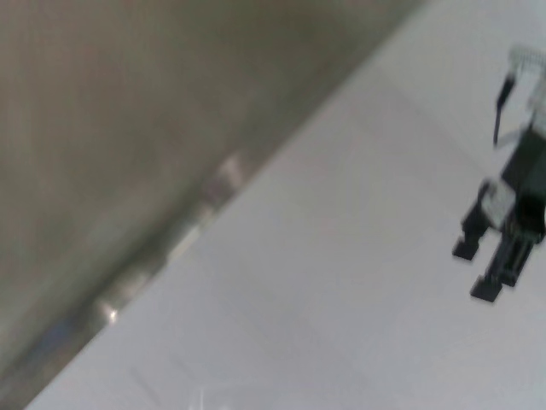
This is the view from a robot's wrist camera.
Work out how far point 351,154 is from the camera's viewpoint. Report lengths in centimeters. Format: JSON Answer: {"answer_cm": 56.2}
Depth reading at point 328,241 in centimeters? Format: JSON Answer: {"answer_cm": 54.9}
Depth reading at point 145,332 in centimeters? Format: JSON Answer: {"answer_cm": 51.8}
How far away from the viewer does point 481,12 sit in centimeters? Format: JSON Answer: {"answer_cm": 59.3}
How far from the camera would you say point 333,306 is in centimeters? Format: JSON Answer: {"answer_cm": 54.3}
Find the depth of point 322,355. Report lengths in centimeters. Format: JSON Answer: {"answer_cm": 53.6}
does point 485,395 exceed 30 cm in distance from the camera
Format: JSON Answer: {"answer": true}
